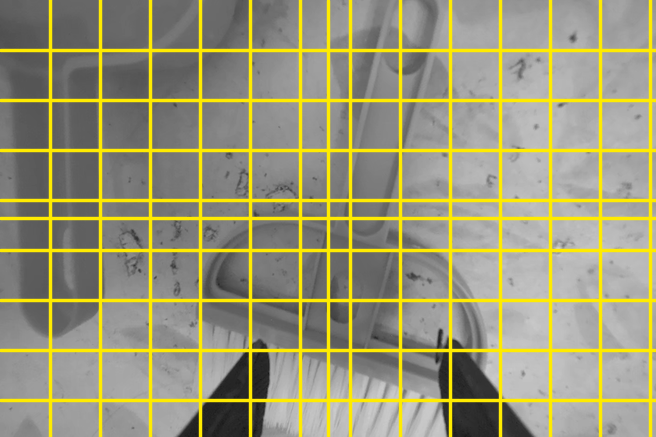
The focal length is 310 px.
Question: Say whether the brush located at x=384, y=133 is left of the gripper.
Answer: Nope.

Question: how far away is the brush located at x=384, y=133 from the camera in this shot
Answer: Approx. 10.8 centimeters.

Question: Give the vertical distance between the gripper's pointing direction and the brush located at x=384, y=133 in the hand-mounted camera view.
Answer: Up 5.4 centimeters.

